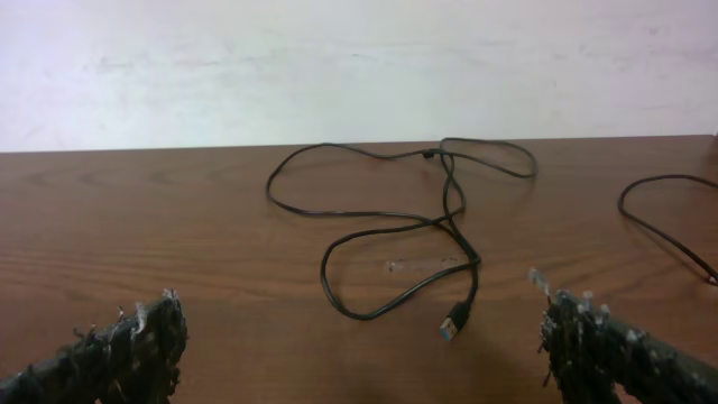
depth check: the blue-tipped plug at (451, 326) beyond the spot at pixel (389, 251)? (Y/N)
N
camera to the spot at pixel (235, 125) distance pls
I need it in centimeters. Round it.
61 cm
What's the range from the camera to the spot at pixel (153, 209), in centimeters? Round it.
47 cm
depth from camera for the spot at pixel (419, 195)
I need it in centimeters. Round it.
47 cm
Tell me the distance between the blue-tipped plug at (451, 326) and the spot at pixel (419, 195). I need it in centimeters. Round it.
21 cm
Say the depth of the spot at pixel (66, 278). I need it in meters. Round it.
0.36 m
